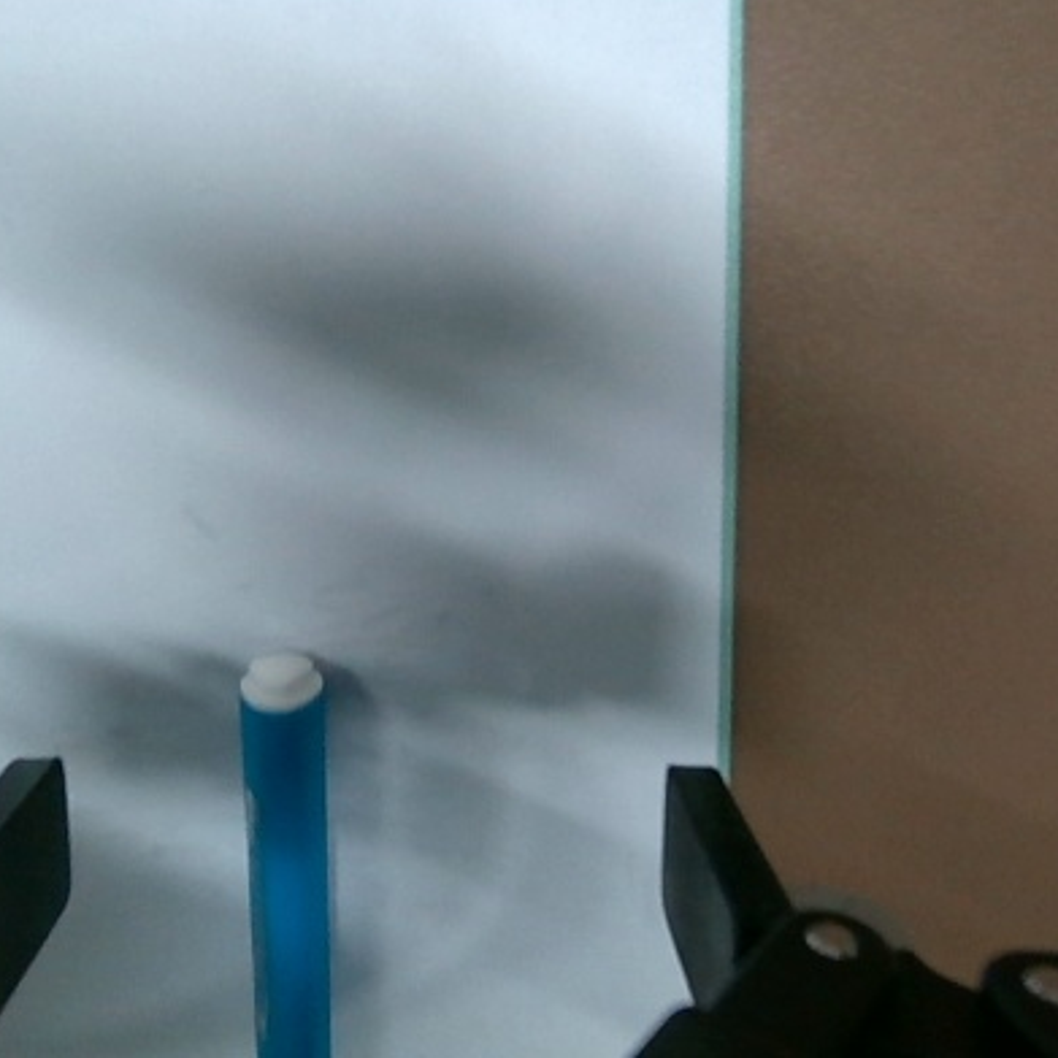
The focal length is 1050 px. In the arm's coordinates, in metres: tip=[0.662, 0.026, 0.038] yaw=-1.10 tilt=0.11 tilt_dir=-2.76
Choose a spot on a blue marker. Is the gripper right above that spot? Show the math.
Blue marker: pixel (282, 856)
Going straight down, the gripper lands at: (388, 680)
Gap right in the image ~ -0.020 m
Gap up in the image ~ -0.029 m
Image right, in the arm's axes = (cos(yaw), sin(yaw)) = (cos(-1.10), sin(-1.10)) = (0.454, -0.891)
Image up, in the arm's axes = (-sin(yaw), cos(yaw)) = (0.891, 0.454)
Move = gap right * image right + gap up * image up = -0.020 * (0.454, -0.891) + (-0.029) * (0.891, 0.454) = (-0.035, 0.005) m
New position = tip + move = (0.662, 0.026) + (-0.035, 0.005) = (0.627, 0.031) m
Length of the move = sqrt((-0.035)**2 + 0.005**2) = 0.035 m
Lined up (within 0.02 m)? 0.035 >= 0.02, so no
